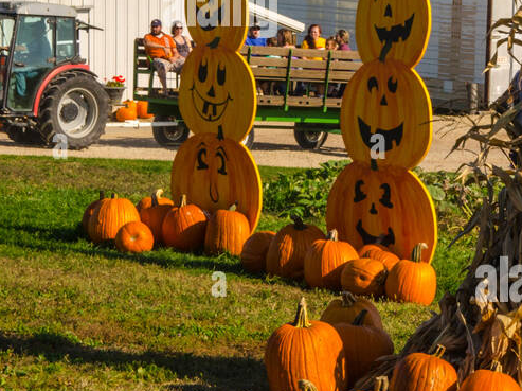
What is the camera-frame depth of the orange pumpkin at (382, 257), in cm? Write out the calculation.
Opposite edges: (361, 247), (397, 263)
Real span parallel to the image plane ≈ 31.6 cm
Span in the image = sqrt((397 - 361)^2 + (263 - 247)^2) = 39 px
Focal length ≈ 1410 px
Distance = focal length * real span / span in the image = 1410 * 31.6 / 39 = 1142.5 cm
